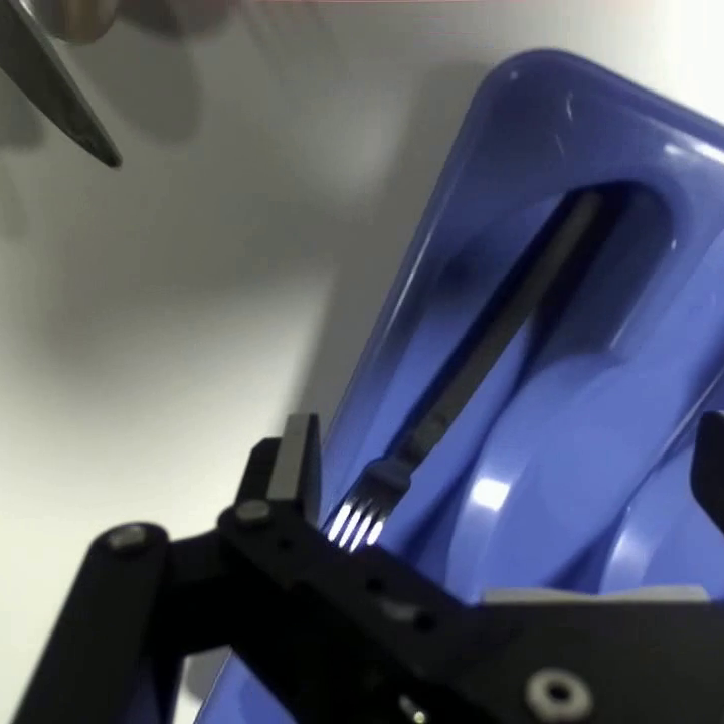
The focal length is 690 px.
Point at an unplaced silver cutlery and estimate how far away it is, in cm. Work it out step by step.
Location: (47, 82)
Opposite edges: (22, 93), (63, 63)
Apparent size = √((63 - 22)² + (93 - 63)²) = 51 px
Actual size ≈ 1.9 cm
Distance from the camera = focal length · actual size / apparent size = 690 · 1.9 / 51 = 25.7 cm
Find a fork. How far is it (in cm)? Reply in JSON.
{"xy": [478, 359], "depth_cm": 26.4}
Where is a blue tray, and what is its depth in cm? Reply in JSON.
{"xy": [542, 121], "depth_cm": 19.1}
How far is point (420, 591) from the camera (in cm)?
8.9
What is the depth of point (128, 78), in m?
0.24
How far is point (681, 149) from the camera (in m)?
0.19
